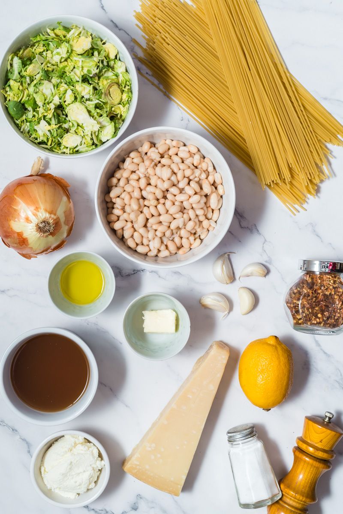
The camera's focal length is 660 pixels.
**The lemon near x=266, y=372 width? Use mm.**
~60 mm

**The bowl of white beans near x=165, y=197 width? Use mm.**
~156 mm

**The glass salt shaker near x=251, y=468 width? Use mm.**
~44 mm

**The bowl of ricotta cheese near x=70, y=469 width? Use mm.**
~88 mm

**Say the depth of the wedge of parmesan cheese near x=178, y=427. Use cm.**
~76 cm

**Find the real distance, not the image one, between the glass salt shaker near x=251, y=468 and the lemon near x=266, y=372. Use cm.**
~12 cm

